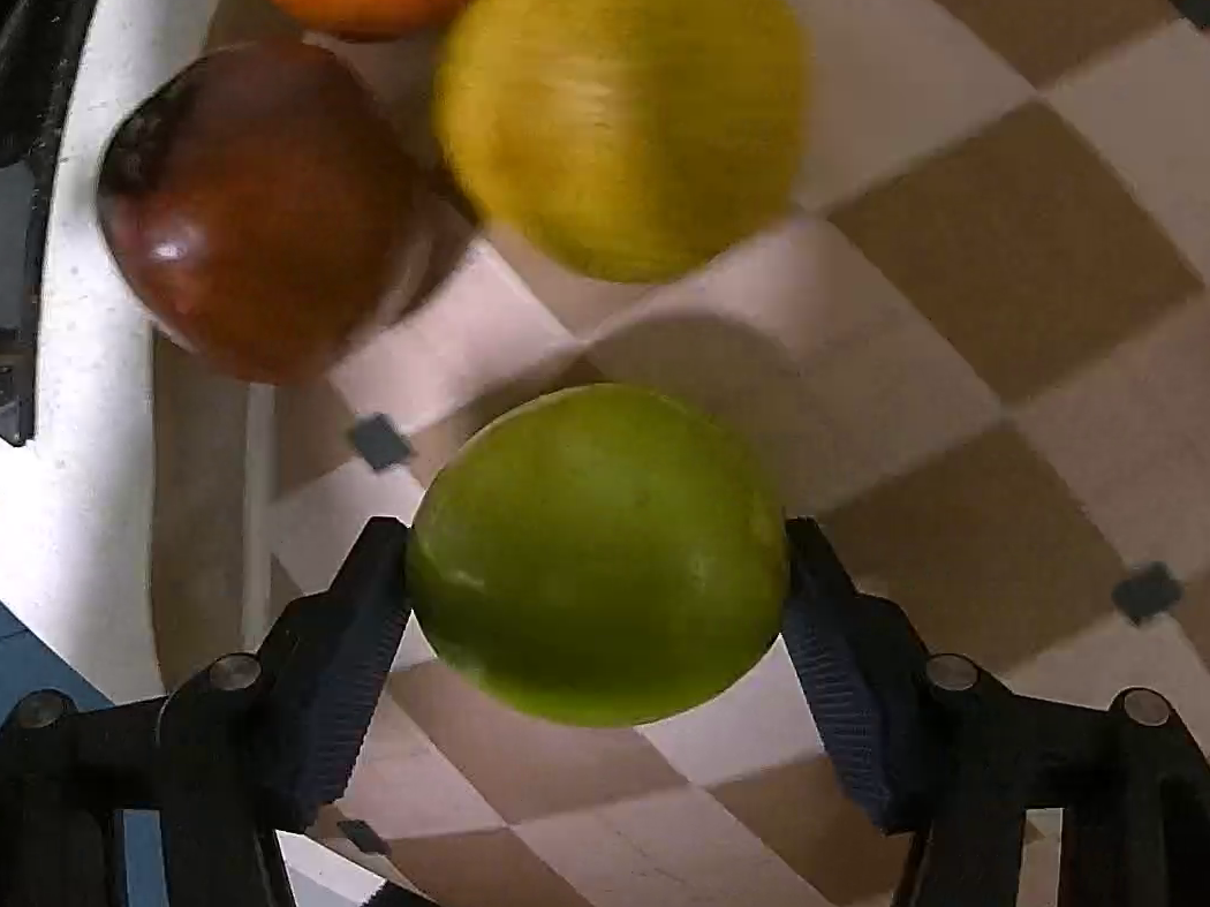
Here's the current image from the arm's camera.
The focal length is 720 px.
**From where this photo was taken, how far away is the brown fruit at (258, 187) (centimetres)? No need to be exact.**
10 centimetres

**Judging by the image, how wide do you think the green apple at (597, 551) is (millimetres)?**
56 millimetres

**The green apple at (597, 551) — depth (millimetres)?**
91 millimetres

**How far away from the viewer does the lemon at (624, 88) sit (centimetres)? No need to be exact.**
9 centimetres

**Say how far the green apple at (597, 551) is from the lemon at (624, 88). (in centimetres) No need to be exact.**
6 centimetres

